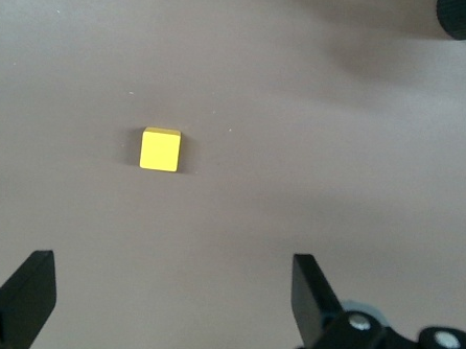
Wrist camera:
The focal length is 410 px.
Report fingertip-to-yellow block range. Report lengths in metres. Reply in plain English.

Estimated at 0.368 m.

